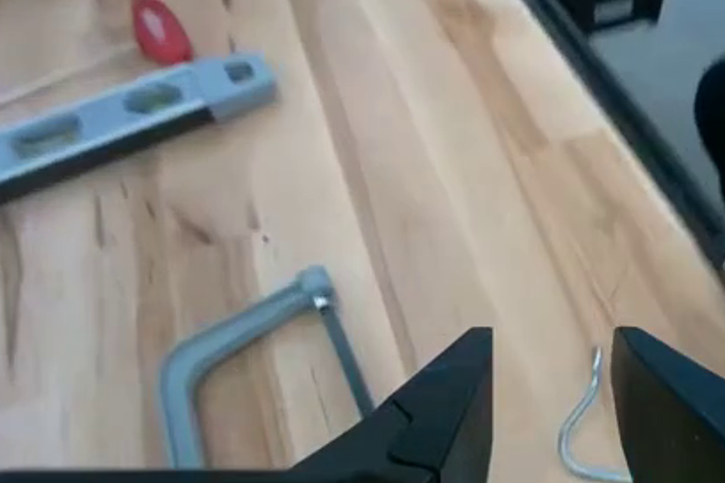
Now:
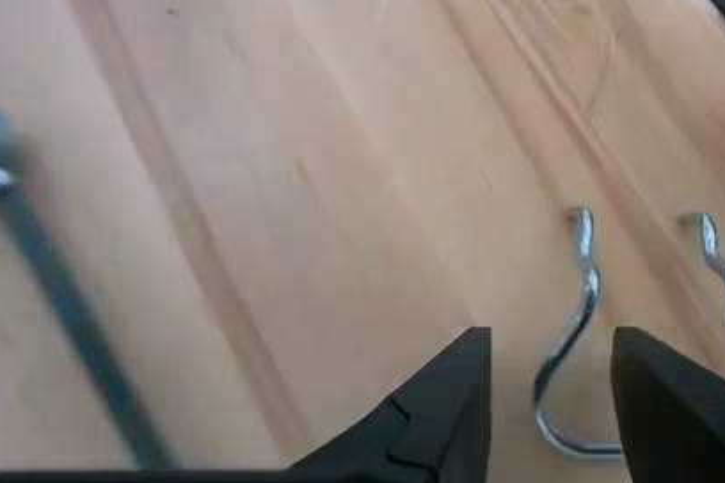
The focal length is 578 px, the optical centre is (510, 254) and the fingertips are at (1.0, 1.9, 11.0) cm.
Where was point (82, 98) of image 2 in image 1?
[359, 264]
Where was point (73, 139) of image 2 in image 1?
[354, 284]
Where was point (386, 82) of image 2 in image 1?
[503, 268]
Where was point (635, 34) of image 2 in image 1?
[643, 256]
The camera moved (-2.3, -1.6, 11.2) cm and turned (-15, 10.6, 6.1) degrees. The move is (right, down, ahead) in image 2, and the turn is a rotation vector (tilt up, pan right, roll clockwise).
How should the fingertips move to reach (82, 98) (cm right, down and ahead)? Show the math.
Same point in image 1: (359, 264)
Lens distortion: small
Corrected for the turn = (359, 264) rotated by (15, -10.6, -6.1) degrees = (225, 129)
Parallax in x = 225 − 82 = 143 px
Pixels from centre = 225 − 510 = -285 px
Depth = (focal length × move right − pixels from centre × move ahead) / parallax = (578 × (-2.3) − (-285) × 11.2) / 143 = (-1329.4 − (-3192)) / 143 = 1862.6 / 143 = 13.0 cm
Right of the camera ≈ -9.8 cm
Down from the camera ≈ -3.6 cm
Offset = (right, down, depth) − fingertips = (-9.8, -3.6, 13.0) − (1.0, 1.9, 11.0) = (-10.8, -5.5, 2.0) cm
Would closing now pinch that exact spot? no
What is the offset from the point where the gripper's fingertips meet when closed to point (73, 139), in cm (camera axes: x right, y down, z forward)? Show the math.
Same point in image 1: (354, 284)
Lens distortion: small
Corrected for the turn = (354, 284) rotated by (15, -10.6, -6.1) degrees = (223, 152)
Parallax in x = 223 − 73 = 150 px
Pixels from centre = 223 − 510 = -287 px
Depth = (focal length × move right − pixels from centre × move ahead) / parallax = (578 × (-2.3) − (-287) × 11.2) / 150 = (-1329.4 − (-3214.4)) / 150 = 1885 / 150 = 12.6 cm
Right of the camera ≈ -9.7 cm
Down from the camera ≈ -2.5 cm
Offset = (right, down, depth) − fingertips = (-9.7, -2.5, 12.6) − (1.0, 1.9, 11.0) = (-10.7, -4.4, 1.6) cm
Would closing now pinch that exact spot? no
